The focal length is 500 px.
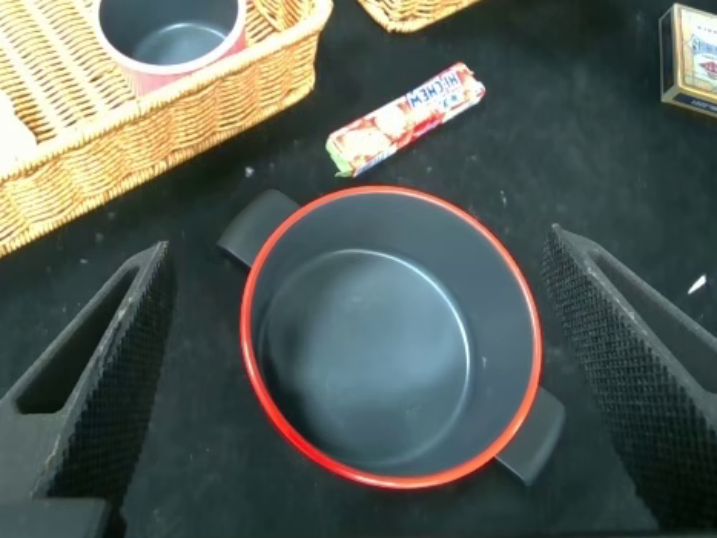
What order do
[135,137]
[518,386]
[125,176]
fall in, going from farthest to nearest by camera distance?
[125,176]
[135,137]
[518,386]

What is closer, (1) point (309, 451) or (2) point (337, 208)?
(1) point (309, 451)

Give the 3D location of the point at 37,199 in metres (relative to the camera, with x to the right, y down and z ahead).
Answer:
(-0.173, -0.038, 0.253)

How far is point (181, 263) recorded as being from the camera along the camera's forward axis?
293mm

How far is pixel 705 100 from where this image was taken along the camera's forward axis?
0.415m

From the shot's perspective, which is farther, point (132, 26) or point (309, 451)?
point (132, 26)

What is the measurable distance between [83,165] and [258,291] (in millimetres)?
119

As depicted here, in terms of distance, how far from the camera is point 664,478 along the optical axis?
9.0 cm

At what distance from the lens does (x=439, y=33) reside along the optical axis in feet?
1.326

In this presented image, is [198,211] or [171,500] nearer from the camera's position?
[171,500]

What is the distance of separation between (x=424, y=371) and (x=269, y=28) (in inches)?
10.40

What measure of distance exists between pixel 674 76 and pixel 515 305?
11.24 inches

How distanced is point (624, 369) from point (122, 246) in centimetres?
27.3

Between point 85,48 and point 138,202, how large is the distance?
125 millimetres

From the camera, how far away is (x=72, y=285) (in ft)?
0.901

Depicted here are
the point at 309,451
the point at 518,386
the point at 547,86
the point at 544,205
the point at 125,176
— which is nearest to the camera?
the point at 309,451

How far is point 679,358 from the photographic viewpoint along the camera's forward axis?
0.096 metres

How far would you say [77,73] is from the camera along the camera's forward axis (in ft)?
1.045

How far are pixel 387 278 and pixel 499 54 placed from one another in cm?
22.5

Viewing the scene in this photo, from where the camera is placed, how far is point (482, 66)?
400mm

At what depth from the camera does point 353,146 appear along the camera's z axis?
12.90 inches

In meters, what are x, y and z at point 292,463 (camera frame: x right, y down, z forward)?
(-0.036, 0.106, 0.267)

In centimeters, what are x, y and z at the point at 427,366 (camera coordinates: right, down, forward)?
(4.1, 5.8, 30.0)
